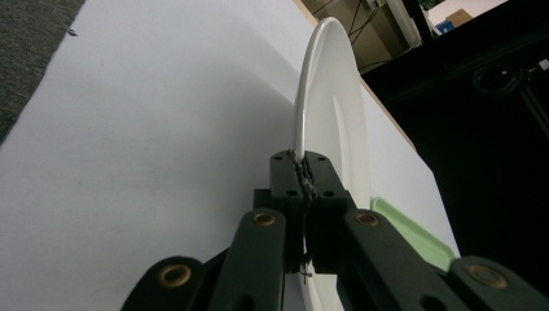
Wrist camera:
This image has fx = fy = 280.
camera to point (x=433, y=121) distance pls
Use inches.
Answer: 46.9in
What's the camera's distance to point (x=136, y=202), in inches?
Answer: 4.9in
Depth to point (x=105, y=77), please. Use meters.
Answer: 0.134m
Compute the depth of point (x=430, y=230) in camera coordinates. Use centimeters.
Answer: 52.7cm
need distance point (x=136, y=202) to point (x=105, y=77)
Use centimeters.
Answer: 6.3cm
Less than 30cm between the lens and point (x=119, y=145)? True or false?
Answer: True
